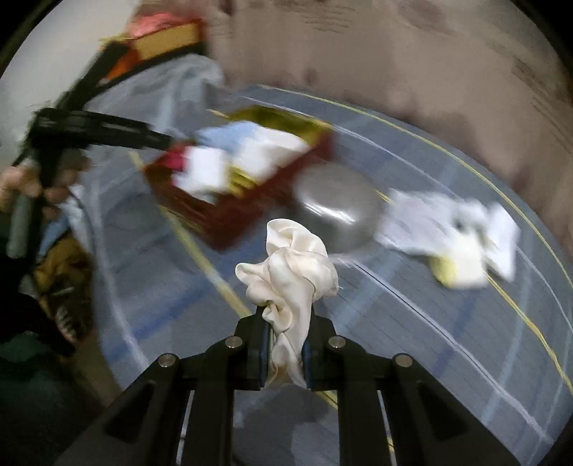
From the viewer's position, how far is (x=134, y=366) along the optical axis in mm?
148

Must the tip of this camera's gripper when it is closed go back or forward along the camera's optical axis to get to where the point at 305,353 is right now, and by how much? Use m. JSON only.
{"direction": "back", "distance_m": 0.050}

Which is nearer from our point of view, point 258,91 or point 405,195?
point 405,195

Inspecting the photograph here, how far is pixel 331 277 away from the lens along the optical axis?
0.388 feet

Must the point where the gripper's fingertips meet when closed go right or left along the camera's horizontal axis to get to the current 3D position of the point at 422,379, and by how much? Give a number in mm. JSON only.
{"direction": "right", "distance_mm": 45}

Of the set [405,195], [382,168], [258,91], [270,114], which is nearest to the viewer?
[405,195]

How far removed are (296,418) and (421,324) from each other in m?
0.138

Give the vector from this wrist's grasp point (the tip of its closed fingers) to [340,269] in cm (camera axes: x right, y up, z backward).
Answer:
(5.2, 1.1, -7.9)

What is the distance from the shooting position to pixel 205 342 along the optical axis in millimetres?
168

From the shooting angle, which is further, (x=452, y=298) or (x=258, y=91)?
(x=258, y=91)

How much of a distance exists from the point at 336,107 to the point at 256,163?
1.156ft

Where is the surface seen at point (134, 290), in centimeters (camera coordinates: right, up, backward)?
(-16.5, -5.2, -19.5)

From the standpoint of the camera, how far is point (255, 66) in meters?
0.507

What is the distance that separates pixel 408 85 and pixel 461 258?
375mm

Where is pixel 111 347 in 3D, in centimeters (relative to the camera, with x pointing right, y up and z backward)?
(-18.2, -10.9, -15.6)

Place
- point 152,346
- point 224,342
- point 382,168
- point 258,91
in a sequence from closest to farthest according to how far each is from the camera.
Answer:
point 224,342
point 152,346
point 382,168
point 258,91

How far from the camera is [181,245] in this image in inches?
8.99

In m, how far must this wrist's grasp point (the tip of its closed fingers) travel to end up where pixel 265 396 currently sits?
0.087

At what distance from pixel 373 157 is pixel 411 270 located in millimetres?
201

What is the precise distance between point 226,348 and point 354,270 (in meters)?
0.160

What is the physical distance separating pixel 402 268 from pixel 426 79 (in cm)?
39.0

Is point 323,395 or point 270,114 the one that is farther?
point 270,114

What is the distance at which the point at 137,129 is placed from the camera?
5.89 inches

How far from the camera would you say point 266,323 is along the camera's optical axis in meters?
0.095

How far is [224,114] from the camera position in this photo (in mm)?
444

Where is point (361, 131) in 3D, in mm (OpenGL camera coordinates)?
(144, 211, -364)

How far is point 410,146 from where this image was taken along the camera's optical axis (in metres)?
0.335
